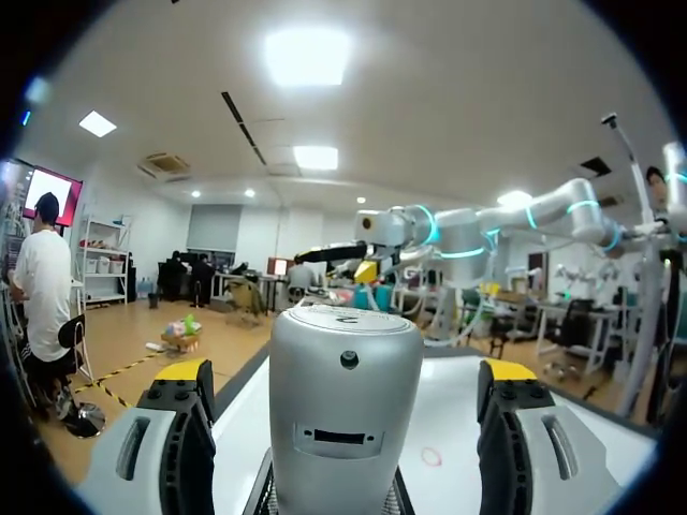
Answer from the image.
The distance from the camera to pixel (206, 168) is ten feet.
The distance from the camera to pixel (373, 107) is six feet.
The distance from the camera to pixel (511, 220) is two feet.
The distance from the camera to pixel (380, 293) is five feet.
The distance from the camera to pixel (236, 306) is twelve feet.
The distance from the camera to pixel (524, 178) is eight feet.
Measured point to point, pixel (206, 168) and pixel (380, 293) are twelve feet apart.
